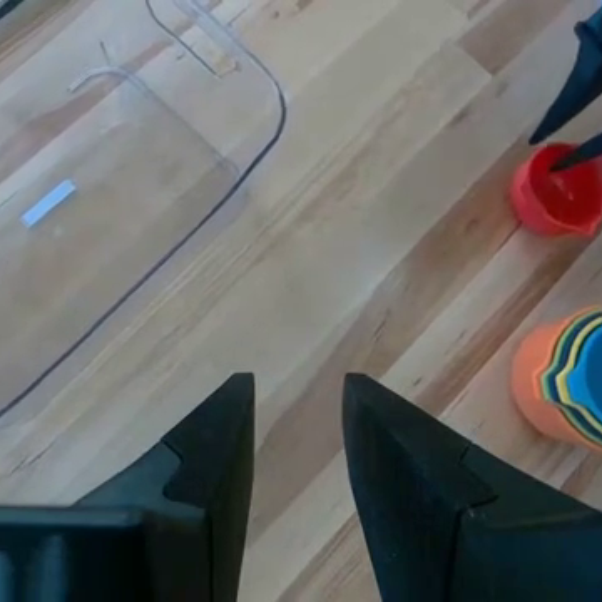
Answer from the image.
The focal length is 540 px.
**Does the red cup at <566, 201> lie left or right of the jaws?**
Looks like right.

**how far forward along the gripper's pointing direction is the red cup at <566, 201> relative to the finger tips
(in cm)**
28.3 centimetres ahead.

